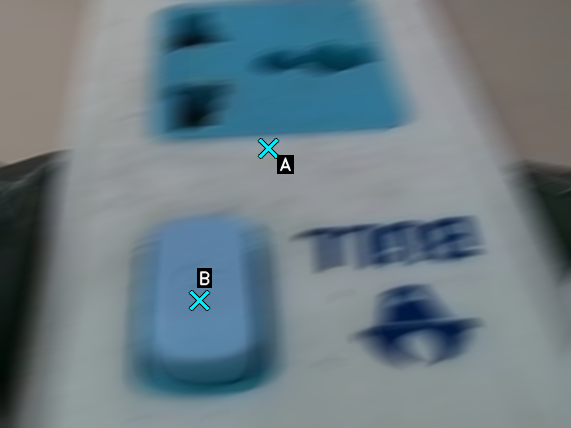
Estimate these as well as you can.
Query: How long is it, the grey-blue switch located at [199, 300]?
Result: 17 mm, roughly.
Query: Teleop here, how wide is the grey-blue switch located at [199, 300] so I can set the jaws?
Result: Best guess: 11 mm.
